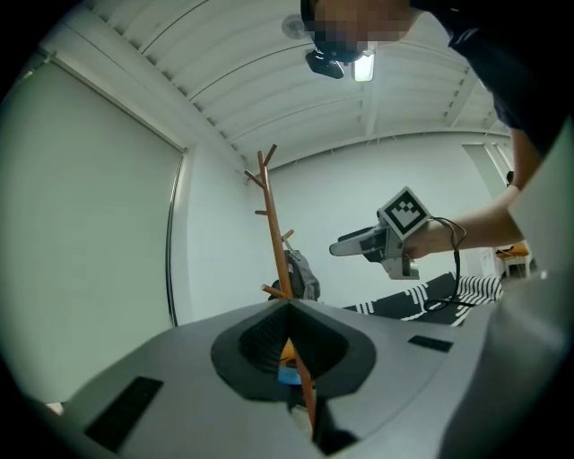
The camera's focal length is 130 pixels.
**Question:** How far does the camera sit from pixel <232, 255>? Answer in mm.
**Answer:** 1323

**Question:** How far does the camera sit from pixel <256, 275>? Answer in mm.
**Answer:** 1638

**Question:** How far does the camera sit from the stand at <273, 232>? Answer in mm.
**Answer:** 439

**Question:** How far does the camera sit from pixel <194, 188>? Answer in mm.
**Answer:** 1029

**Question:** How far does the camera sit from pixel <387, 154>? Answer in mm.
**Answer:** 1603

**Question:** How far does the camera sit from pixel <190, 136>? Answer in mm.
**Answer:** 1100

